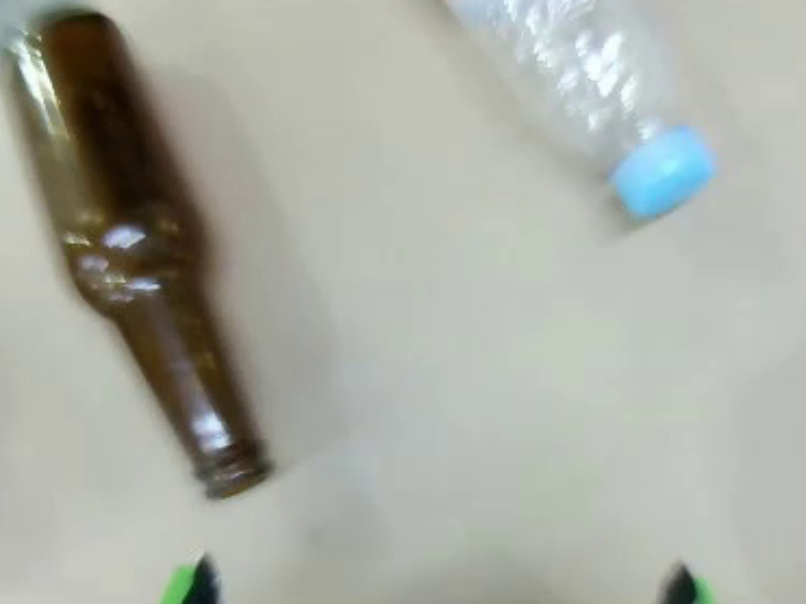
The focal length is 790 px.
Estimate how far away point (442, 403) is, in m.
0.253
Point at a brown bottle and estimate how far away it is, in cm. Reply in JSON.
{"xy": [137, 246], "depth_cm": 22.9}
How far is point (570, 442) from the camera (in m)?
0.243
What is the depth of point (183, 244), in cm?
23.8
